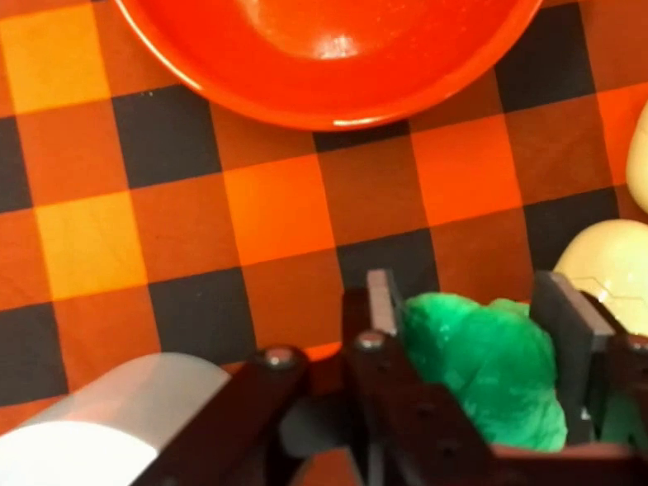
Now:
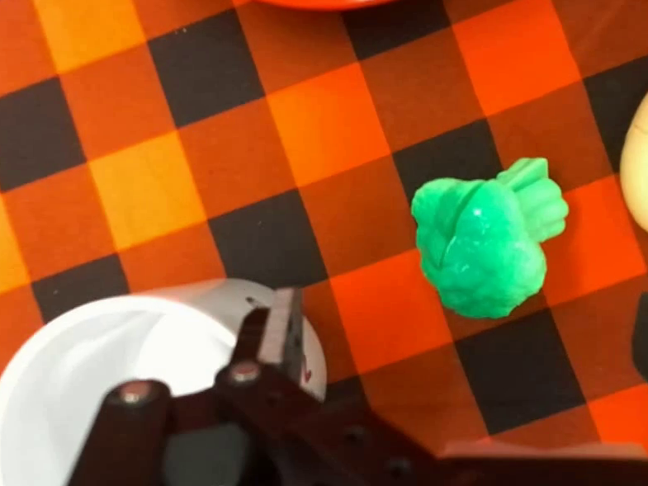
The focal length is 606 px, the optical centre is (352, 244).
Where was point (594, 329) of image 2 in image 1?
hidden
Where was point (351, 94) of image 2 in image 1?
[305, 184]
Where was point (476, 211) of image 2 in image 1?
hidden
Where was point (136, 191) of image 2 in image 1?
[80, 244]
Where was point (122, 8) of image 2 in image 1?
[90, 61]
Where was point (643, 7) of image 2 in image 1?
[588, 147]
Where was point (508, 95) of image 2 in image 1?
[453, 209]
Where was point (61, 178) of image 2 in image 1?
[4, 219]
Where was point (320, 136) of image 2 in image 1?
[270, 219]
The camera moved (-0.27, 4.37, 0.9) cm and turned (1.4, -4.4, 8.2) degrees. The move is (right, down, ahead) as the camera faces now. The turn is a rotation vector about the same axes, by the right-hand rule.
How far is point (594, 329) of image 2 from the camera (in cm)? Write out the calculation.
Same point in image 1: hidden, so can't triangulate
Depth by eye: about 23.8 cm
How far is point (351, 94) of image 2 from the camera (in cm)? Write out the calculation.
Same point in image 1: (305, 184)
Lens distortion: small
Corrected for the turn = (305, 184) rotated by (-1.4, 4.4, -8.2) degrees = (345, 203)
Parallax in y = 203 - 94 = 109 px
Pixels from centre = 203 - 244 = -41 px
Depth = (focal length * move down - pixels from centre * move ahead) / parallax = (606 * 4.37 - (-41) * 0.9) / 109 = (2648.22 - (-36.9)) / 109 = 2685.12 / 109 = 24.6 cm
